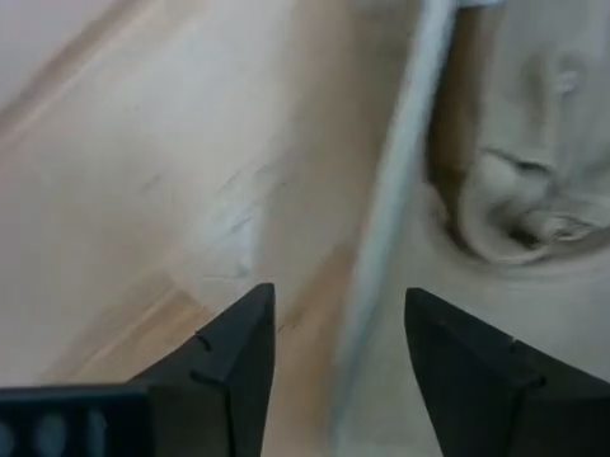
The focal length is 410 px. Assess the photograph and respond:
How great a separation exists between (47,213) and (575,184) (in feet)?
0.623

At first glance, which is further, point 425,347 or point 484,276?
point 484,276

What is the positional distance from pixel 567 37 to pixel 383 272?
127mm

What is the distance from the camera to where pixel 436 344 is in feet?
0.277

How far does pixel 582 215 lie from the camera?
0.158 metres

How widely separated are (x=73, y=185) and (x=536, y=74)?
174 mm

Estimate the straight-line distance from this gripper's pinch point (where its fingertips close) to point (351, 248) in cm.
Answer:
4.3

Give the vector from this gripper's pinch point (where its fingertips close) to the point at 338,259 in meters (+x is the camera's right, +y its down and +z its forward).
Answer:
(0.001, -0.009, 0.038)

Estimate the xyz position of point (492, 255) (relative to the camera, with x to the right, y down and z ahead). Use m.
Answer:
(0.069, 0.010, 0.151)

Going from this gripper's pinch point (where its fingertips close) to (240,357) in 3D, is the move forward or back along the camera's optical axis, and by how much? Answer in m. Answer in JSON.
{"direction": "back", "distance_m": 0.041}

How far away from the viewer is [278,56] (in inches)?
5.73

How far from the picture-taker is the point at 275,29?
14.6cm

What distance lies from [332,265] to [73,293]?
8.2cm

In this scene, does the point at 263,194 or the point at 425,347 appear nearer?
the point at 425,347

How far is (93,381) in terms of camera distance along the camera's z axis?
0.120 metres

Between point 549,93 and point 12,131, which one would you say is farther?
point 549,93

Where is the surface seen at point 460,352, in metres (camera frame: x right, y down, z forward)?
(0.028, 0.023, 0.074)

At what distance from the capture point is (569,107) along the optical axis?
6.59 inches

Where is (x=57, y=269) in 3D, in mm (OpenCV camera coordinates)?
(-71, 12, 118)

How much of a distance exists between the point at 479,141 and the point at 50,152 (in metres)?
0.142

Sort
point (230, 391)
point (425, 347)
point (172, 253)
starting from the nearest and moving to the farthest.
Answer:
point (230, 391) → point (425, 347) → point (172, 253)

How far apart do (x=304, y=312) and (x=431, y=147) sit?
3.01 inches

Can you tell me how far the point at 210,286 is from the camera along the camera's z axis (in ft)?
0.436

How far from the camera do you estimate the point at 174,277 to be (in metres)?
0.129

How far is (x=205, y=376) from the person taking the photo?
61 mm

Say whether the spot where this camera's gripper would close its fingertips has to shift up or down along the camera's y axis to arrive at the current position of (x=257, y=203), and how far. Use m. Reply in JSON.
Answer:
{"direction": "up", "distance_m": 0.029}

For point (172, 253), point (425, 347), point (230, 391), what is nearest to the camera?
point (230, 391)
